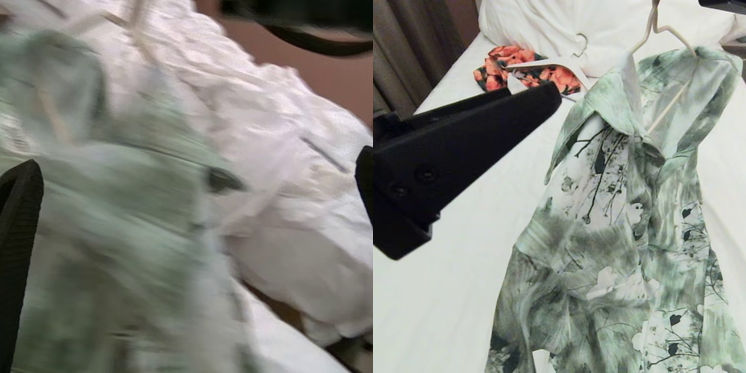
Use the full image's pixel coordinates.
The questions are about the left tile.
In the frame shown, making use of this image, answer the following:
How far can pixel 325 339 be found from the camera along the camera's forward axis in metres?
1.215

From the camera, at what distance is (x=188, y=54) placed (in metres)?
1.384

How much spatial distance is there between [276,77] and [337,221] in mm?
649

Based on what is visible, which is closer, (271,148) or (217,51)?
(271,148)

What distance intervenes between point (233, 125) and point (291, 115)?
0.264 m

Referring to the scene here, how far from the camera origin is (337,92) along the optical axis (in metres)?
2.571

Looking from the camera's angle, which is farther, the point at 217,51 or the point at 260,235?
the point at 217,51

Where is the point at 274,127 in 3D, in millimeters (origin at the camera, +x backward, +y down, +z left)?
(-1195, -155, -228)

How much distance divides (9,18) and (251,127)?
1.055 metres

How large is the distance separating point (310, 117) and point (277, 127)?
0.284m

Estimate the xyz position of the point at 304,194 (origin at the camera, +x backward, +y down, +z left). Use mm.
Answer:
(-1162, 22, -299)

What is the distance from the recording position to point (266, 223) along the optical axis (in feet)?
3.855

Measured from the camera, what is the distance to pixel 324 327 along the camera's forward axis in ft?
3.903

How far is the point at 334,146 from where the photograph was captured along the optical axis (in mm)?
1375

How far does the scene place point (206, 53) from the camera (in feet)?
4.766

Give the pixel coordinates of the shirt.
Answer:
(103, 223)

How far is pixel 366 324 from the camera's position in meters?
1.188
